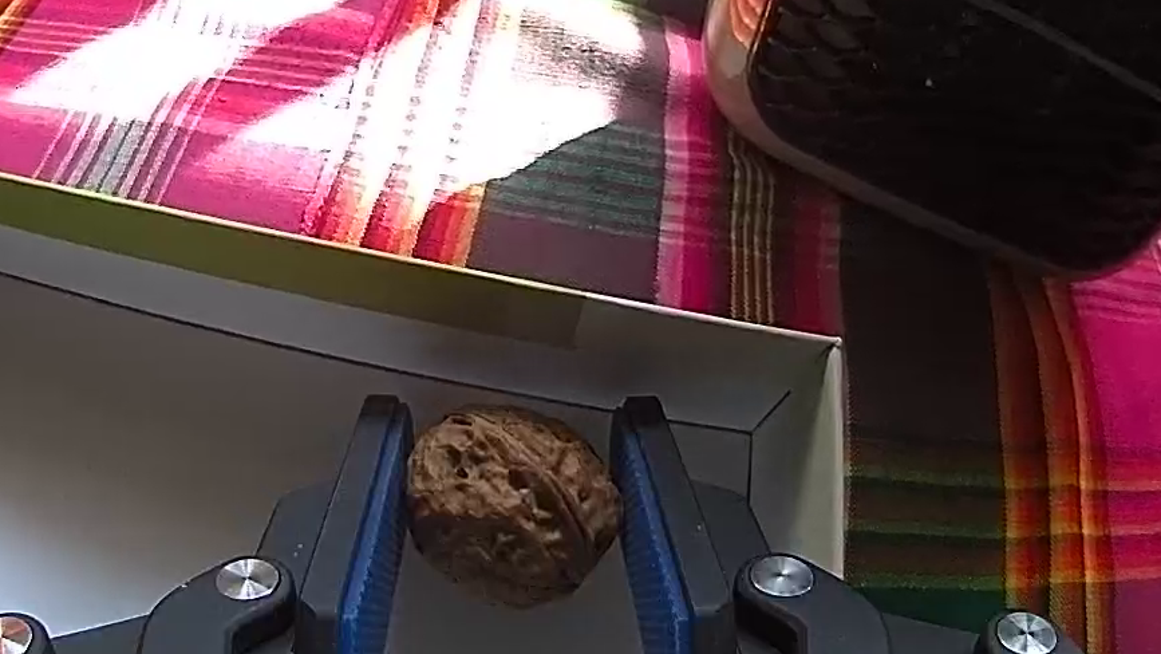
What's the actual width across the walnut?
3.0 cm.
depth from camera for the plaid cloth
19.6 cm.
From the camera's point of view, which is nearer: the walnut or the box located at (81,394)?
The walnut.
